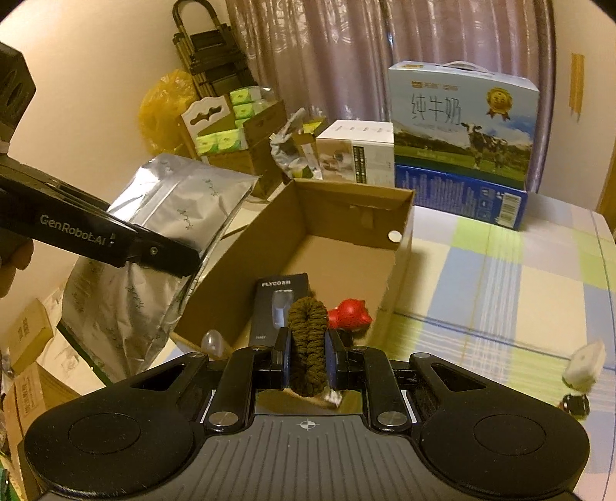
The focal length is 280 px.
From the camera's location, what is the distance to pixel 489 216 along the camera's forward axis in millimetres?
487

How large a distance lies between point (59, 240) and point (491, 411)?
0.519 feet

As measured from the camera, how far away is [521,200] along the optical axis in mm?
422

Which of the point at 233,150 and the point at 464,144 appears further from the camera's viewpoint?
the point at 233,150

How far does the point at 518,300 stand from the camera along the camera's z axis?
368 mm

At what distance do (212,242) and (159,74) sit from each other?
5.684 ft

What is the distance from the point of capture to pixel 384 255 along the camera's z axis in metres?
0.491

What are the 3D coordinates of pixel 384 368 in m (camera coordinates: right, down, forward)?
(0.023, 0.031, 0.082)

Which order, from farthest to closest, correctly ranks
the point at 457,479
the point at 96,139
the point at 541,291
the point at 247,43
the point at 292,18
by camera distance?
the point at 247,43
the point at 292,18
the point at 96,139
the point at 541,291
the point at 457,479

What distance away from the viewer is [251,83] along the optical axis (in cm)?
169.0

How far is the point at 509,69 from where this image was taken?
2.771 feet

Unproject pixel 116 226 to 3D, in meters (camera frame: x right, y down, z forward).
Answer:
(-0.088, -0.018, 0.111)

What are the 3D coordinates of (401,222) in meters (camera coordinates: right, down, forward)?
(0.153, -0.070, 0.446)

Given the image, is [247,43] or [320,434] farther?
[247,43]

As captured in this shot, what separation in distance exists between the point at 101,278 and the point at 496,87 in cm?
55.1

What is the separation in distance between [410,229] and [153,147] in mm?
1510

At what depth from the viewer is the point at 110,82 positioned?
1.026 m

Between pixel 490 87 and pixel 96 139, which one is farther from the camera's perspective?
pixel 96 139

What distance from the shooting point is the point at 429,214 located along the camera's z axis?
0.552m

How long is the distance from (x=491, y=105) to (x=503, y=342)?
1.232 feet

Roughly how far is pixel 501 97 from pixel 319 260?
0.436 meters

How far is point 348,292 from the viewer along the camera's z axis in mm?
453

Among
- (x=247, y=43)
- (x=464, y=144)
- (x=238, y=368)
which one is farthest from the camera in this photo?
(x=247, y=43)
